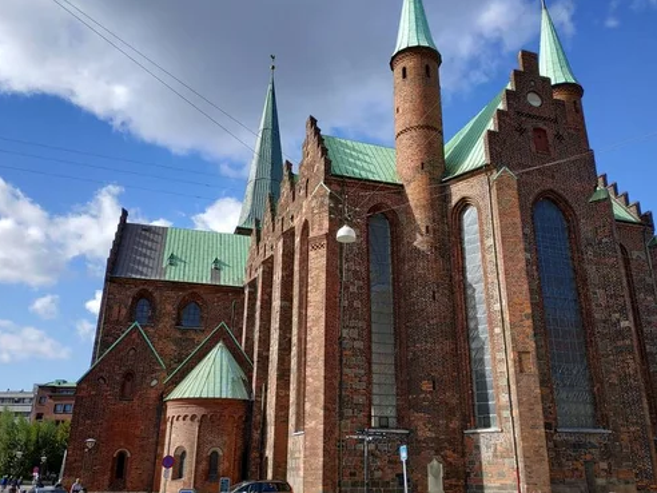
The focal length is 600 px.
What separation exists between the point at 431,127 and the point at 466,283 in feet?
27.9

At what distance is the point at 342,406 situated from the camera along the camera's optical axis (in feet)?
82.4

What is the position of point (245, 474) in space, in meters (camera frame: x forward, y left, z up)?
(32.04, 4.38, -12.01)

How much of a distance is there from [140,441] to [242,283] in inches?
536

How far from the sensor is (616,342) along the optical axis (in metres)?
26.7

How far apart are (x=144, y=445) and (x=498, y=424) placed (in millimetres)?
21910

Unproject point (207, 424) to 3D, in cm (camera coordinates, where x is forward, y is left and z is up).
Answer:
(3216, 638, -938)

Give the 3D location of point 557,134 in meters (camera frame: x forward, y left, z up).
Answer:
(29.55, -11.39, 5.58)

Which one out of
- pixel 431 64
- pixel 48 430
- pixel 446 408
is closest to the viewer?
pixel 446 408

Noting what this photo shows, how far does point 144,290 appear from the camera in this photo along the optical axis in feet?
143

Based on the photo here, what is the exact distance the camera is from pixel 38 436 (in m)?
67.7

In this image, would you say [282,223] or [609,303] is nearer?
[609,303]

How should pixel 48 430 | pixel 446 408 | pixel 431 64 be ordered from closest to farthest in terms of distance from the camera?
pixel 446 408, pixel 431 64, pixel 48 430

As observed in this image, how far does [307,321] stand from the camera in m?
26.9

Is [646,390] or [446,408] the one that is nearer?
[446,408]

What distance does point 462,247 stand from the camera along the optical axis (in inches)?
1105

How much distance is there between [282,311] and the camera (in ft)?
104

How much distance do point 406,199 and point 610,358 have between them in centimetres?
1170

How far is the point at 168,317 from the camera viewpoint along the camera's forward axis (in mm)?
43082

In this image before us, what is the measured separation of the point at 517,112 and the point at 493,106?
295 centimetres

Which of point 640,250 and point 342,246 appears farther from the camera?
point 640,250

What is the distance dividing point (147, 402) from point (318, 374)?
1641cm

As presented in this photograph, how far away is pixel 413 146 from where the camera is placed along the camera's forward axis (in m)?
30.2
